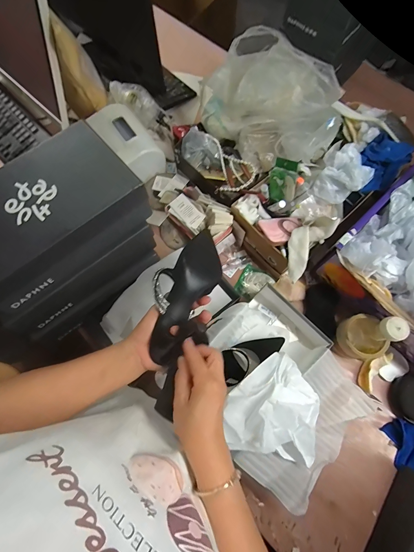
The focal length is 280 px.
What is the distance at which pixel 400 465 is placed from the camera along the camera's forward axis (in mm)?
551

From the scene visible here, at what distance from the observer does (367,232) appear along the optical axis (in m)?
0.575

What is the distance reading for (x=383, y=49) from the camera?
1.686m

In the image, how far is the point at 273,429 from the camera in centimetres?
46.1

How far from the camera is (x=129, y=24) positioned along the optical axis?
58.6 centimetres

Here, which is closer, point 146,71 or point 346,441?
point 346,441

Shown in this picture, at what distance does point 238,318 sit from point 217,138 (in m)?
0.446

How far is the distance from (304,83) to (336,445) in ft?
2.445

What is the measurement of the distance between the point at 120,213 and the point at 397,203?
21.65 inches

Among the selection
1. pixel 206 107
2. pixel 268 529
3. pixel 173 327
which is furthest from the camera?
pixel 206 107

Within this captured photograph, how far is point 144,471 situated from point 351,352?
1.506 feet

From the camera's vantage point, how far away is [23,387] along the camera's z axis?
0.333 meters

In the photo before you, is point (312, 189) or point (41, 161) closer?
point (41, 161)

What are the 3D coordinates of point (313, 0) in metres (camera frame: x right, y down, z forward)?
(0.238, -0.616, 0.615)

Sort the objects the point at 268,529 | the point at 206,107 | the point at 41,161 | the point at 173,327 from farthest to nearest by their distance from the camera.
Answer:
the point at 206,107 > the point at 268,529 > the point at 41,161 > the point at 173,327

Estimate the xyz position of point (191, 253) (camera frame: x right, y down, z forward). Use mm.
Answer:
(-24, -33, 413)

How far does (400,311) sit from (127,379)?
19.49 inches

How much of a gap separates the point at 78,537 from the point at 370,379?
0.576m

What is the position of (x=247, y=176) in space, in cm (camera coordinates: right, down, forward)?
(9.6, -23.2, 64.1)

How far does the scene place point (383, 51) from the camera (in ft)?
5.537

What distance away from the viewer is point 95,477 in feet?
0.729

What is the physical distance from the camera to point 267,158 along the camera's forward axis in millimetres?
622

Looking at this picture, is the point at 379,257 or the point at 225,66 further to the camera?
the point at 225,66
